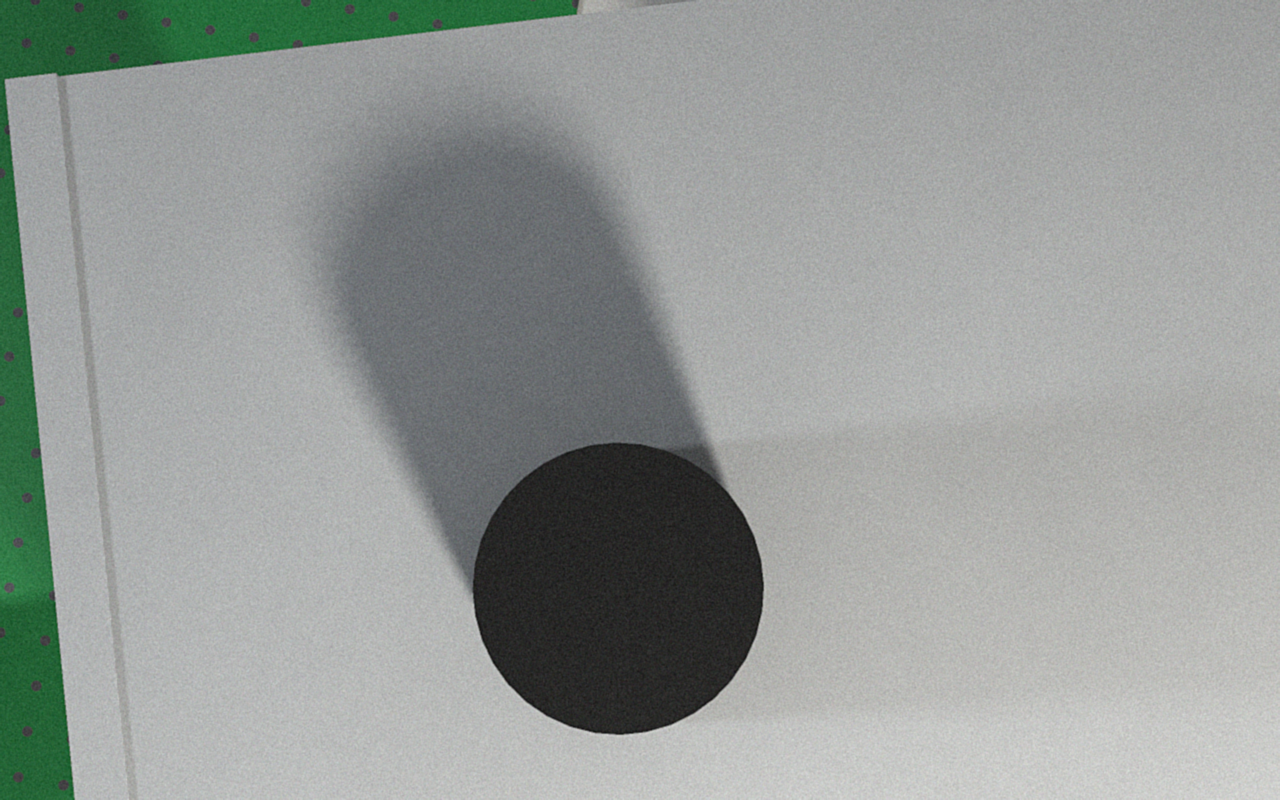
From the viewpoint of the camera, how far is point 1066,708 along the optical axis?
0.383 m

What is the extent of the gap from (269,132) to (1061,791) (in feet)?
0.585

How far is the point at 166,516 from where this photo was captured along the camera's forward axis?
387mm

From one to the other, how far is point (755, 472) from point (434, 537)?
0.185ft

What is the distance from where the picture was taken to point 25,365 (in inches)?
27.99

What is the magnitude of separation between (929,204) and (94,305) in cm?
14.7

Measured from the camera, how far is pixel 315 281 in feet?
1.280

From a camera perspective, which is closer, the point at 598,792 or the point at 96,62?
the point at 598,792

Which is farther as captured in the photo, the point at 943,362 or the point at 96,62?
the point at 96,62

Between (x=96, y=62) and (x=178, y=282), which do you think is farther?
(x=96, y=62)

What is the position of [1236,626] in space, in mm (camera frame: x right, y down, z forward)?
(102, 39, 385)

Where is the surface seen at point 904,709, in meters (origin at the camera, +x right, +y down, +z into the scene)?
(0.045, 0.053, 0.383)

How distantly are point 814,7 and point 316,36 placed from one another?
0.356 metres

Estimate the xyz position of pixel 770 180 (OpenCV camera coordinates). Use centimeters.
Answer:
(2.3, -3.8, 39.2)

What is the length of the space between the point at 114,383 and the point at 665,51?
0.112 m

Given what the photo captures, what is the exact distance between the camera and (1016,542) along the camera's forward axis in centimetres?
38.6

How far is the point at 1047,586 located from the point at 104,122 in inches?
7.20

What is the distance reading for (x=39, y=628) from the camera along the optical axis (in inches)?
27.70

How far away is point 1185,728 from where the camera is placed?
0.383 m

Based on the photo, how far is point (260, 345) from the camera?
38.9 centimetres

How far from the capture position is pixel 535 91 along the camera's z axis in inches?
15.48
